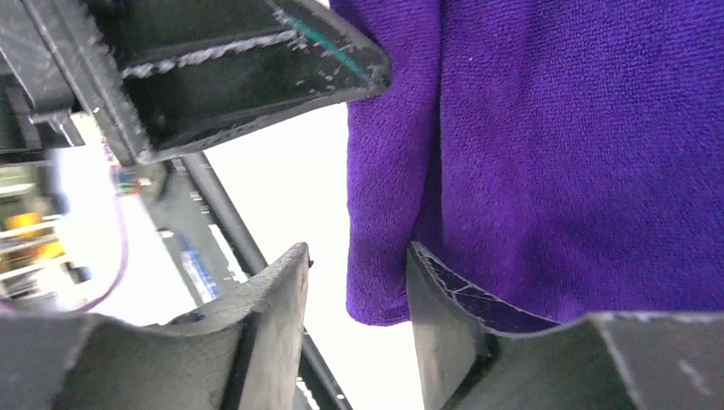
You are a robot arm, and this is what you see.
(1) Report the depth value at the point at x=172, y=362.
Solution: roughly 48 millimeters
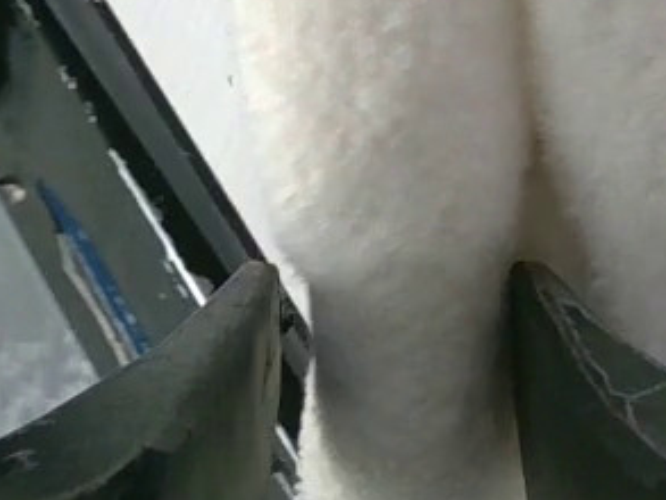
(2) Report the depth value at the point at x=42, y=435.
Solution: roughly 88 millimeters
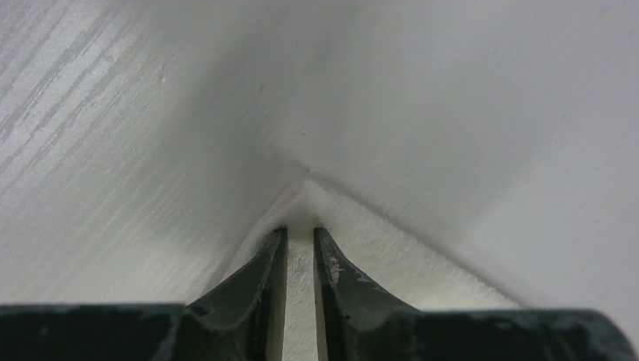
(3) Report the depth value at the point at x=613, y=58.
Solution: roughly 180 millimeters
